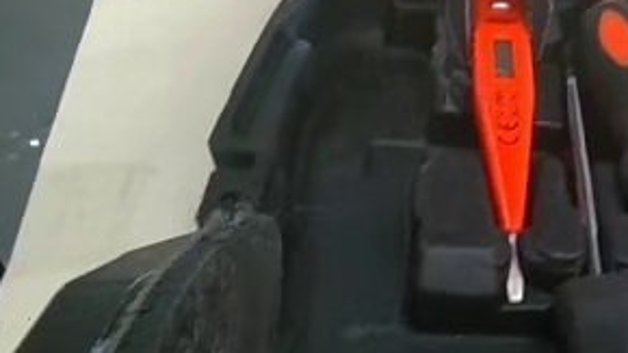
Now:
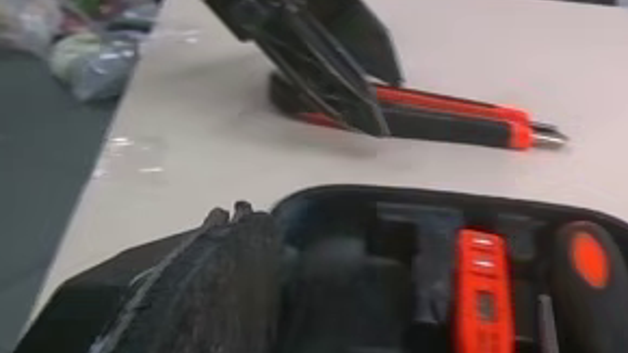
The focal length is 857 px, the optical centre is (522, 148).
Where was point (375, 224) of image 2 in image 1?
[392, 13]
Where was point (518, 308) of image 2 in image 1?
[543, 88]
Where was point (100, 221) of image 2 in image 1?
[115, 27]
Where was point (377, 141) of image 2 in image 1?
out of view
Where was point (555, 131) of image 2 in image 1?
out of view
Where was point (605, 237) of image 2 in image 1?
out of view
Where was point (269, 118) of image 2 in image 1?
out of view
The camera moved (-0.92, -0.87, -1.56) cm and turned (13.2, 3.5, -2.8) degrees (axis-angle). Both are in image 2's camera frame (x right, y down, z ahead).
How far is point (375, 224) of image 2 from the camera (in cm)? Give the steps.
Same point in image 1: (392, 13)
Lens distortion: small
Corrected for the turn = (392, 13) rotated by (-13.2, -3.5, 2.8) degrees = (341, 204)
Parallax in x = 341 - 375 = -34 px
Pixels from centre = 341 - 522 = -181 px
Depth = (focal length * move right - pixels from centre * move ahead) / parallax = (857 * (-0.92) - (-181) * (-1.56)) / (-34) = (-788.44 - 282.36) / (-34) = -1070.8 / (-34) = 31.5 cm
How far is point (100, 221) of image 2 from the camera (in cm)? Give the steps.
Same point in image 1: (115, 27)
Lens distortion: small
Corrected for the turn = (115, 27) rotated by (-13.2, -3.5, 2.8) degrees = (54, 203)
Parallax in x = 54 - 100 = -46 px
Pixels from centre = 54 - 522 = -468 px
Depth = (focal length * move right - pixels from centre * move ahead) / parallax = (857 * (-0.92) - (-468) * (-1.56)) / (-46) = (-788.44 - 730.08) / (-46) = -1518.52 / (-46) = 33.0 cm
